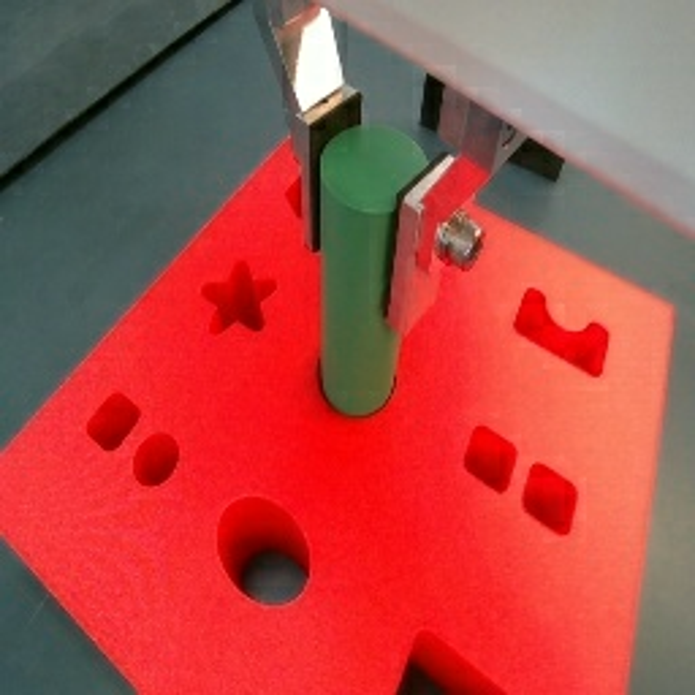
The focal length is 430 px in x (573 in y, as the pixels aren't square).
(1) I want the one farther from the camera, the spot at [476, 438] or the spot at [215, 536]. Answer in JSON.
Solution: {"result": "spot at [476, 438]"}
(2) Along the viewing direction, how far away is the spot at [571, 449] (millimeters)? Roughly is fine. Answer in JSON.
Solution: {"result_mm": 175}
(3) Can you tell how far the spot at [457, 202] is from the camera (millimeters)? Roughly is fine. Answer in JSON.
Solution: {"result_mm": 110}
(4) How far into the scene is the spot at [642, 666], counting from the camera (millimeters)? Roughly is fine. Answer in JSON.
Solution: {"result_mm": 186}
